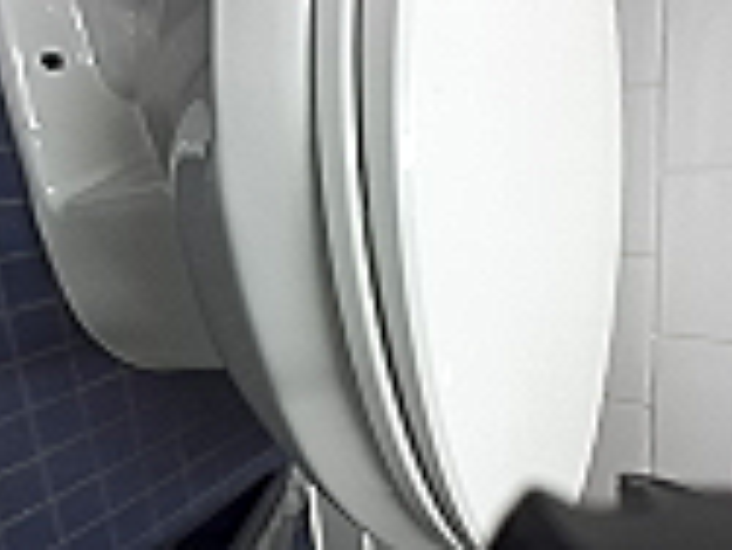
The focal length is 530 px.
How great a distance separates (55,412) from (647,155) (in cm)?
65.2

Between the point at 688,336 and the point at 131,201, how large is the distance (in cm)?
56.4

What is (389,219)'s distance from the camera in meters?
0.203

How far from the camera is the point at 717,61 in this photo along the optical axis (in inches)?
19.11

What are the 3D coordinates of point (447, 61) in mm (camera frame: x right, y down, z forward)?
(35, -91, 228)

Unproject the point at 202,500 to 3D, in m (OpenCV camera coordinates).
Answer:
(-0.213, 0.293, 0.666)

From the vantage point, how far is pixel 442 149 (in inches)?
8.90

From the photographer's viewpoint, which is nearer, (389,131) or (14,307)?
(389,131)

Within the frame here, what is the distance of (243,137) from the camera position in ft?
0.723

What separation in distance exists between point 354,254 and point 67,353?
45.4cm

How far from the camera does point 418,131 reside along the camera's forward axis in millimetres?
208

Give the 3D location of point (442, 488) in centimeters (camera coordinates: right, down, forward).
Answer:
(3.6, 10.2, 24.7)

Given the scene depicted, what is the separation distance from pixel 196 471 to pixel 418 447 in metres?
0.515

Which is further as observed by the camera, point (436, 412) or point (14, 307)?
point (14, 307)

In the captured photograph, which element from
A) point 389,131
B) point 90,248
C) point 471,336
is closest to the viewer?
point 389,131

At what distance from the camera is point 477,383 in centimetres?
26.5

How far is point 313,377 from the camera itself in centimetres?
24.8

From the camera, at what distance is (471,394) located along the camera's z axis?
26.1 centimetres

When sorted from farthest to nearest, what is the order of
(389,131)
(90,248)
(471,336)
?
(90,248) > (471,336) > (389,131)

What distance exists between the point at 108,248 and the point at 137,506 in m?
0.317

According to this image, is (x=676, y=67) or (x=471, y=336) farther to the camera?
(x=676, y=67)

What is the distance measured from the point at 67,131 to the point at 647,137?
56.6 centimetres

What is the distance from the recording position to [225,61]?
0.217 m
